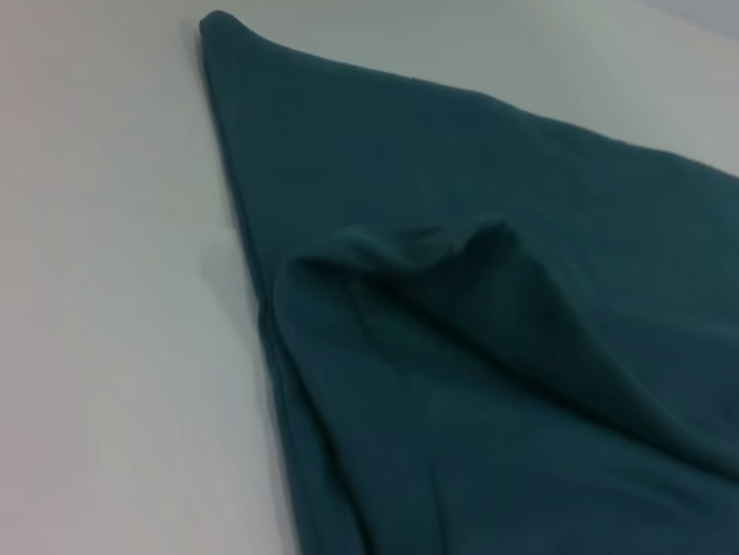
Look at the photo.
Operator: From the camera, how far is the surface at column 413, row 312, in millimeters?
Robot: 325 millimeters
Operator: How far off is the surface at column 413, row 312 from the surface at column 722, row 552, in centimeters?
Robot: 13.0 centimeters
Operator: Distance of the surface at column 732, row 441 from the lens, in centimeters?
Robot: 35.3 centimeters
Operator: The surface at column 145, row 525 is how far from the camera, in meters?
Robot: 0.218 meters
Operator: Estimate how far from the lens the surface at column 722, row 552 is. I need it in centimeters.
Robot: 29.8 centimeters
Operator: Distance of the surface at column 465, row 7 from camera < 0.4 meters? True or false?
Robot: false
